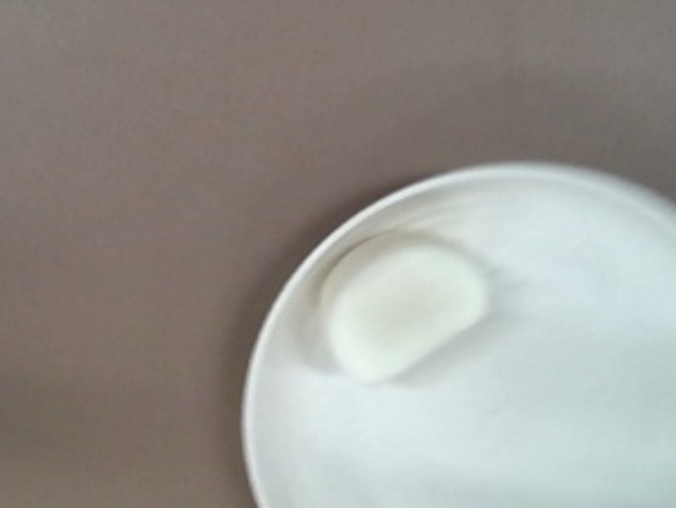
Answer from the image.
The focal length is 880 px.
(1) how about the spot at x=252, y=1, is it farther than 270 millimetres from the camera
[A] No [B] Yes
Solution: [B]
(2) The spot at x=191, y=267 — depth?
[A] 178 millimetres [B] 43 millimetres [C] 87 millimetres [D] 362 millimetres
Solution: [D]
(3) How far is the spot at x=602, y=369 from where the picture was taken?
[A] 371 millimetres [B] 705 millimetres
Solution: [A]
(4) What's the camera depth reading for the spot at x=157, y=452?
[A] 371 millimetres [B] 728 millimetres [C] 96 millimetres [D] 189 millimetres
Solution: [A]
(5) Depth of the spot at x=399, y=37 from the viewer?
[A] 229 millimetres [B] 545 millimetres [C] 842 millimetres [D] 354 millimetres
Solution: [D]
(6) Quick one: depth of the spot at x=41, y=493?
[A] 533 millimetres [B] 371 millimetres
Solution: [B]
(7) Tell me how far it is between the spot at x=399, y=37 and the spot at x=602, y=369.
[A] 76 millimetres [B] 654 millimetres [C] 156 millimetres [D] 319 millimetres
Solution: [C]
